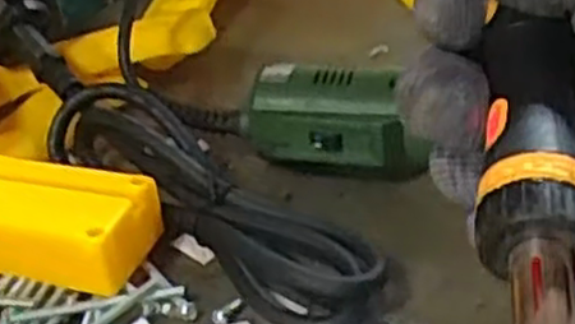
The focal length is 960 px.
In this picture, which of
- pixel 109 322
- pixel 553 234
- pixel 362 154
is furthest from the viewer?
pixel 362 154

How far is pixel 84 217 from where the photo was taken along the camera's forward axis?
0.331m

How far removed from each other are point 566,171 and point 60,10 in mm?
382

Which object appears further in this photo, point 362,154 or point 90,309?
point 362,154

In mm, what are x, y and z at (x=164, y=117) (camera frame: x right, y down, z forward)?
(-49, -17, 378)

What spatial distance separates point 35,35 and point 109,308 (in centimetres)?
14.3

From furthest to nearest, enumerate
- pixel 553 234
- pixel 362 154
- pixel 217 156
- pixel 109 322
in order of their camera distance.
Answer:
pixel 217 156, pixel 362 154, pixel 109 322, pixel 553 234

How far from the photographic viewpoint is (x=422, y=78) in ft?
0.743

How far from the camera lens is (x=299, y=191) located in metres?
0.386

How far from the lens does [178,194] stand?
0.363 meters

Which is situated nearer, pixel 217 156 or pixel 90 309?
pixel 90 309

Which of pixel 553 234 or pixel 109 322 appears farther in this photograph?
pixel 109 322

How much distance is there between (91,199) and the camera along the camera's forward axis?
0.340m

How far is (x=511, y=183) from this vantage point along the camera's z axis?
0.190m

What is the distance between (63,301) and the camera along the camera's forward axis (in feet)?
1.099

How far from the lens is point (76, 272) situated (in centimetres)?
33.3

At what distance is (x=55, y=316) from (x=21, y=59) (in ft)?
0.465

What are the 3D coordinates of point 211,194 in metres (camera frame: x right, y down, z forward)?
(-0.028, 0.012, 0.353)

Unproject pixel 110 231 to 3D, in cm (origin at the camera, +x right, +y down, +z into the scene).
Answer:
(-6.0, 2.4, 32.5)

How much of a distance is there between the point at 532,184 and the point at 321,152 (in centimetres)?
19.0

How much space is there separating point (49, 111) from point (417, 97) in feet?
0.738

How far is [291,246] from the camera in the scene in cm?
33.7

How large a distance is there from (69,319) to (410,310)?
0.118 meters
